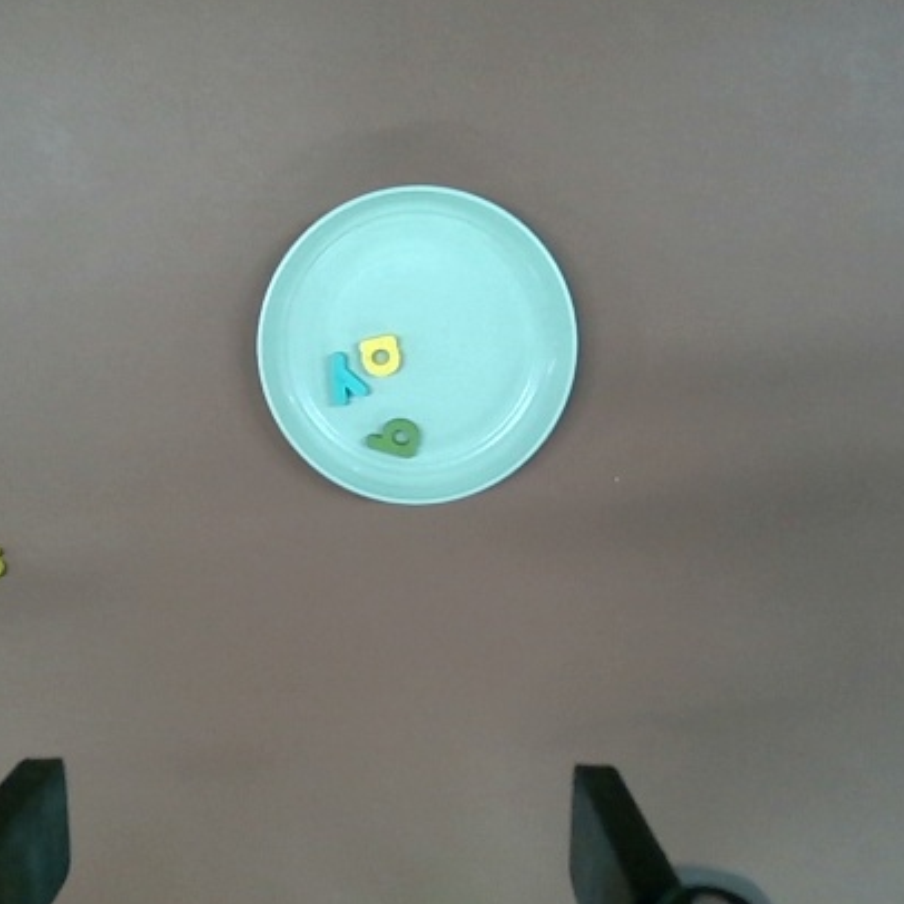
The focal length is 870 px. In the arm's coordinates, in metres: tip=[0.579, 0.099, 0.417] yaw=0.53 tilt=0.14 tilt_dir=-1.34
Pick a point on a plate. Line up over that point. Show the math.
Plate: at (426, 417)
Where the gripper would land: (387, 403)
Offset right in the image ≈ 0.025 m
Offset up in the image ≈ -0.009 m
Image right, in the arm's axes = (cos(yaw), sin(yaw)) = (cos(0.53), sin(0.53)) = (0.863, 0.506)
Image up, in the arm's axes = (-sin(yaw), cos(yaw)) = (-0.506, 0.863)
Move = offset right × image right + offset up × image up = 0.025 × (0.863, 0.506) + (-0.009) × (-0.506, 0.863) = (0.026, 0.005) m
Target = tip + move = (0.579, 0.099) + (0.026, 0.005) = (0.605, 0.104) m
Distance to move = √(0.026² + 0.005²) = 0.026 m
Lined up before the move (within 0.02 m)? 0.026 ≥ 0.02, so no
